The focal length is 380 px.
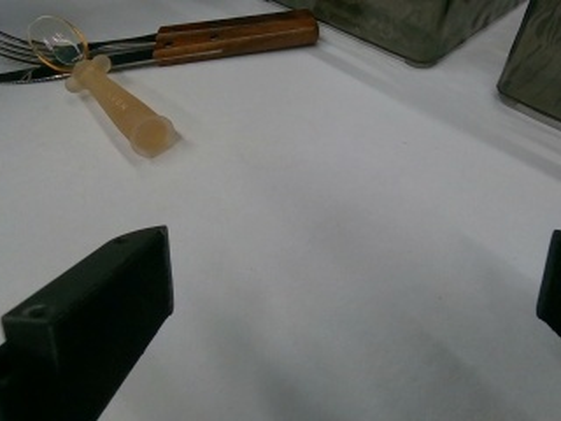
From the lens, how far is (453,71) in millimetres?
201

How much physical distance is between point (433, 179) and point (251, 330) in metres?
0.096

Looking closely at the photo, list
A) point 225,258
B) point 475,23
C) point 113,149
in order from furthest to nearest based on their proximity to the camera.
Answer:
1. point 475,23
2. point 113,149
3. point 225,258

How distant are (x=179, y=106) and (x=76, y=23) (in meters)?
0.140

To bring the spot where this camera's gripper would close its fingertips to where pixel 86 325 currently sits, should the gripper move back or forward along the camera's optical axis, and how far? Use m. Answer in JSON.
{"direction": "back", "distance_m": 0.048}

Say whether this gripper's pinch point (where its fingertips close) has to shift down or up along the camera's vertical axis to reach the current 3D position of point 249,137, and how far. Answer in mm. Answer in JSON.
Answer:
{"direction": "up", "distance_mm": 42}

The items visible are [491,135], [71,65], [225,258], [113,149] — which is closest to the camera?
[225,258]

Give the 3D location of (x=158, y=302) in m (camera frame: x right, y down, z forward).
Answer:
(-0.026, 0.020, 0.084)

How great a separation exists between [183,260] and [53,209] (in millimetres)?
68

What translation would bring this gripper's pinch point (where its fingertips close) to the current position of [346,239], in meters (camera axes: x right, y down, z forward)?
(0.006, 0.005, 0.034)

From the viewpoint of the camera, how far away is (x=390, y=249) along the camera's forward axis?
139 mm

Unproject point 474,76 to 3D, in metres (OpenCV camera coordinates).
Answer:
(0.105, -0.073, 0.197)

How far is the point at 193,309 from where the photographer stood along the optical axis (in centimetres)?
13.5

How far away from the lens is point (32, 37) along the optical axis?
0.892 feet

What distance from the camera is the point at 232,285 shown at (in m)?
0.139

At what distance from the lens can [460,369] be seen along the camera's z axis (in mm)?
111

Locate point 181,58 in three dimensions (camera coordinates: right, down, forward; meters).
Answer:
(-0.058, -0.089, 0.230)

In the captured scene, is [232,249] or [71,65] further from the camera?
[71,65]

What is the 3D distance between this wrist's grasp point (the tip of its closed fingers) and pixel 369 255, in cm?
3.3

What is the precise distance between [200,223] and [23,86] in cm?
16.1

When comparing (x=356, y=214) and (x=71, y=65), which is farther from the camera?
(x=71, y=65)

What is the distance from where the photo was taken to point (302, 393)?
0.113 m

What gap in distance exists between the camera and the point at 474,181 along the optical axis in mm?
154

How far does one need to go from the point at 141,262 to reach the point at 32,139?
0.167 meters

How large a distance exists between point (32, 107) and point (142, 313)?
0.643 ft

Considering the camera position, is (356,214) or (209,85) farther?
(209,85)

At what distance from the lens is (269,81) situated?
0.213 metres
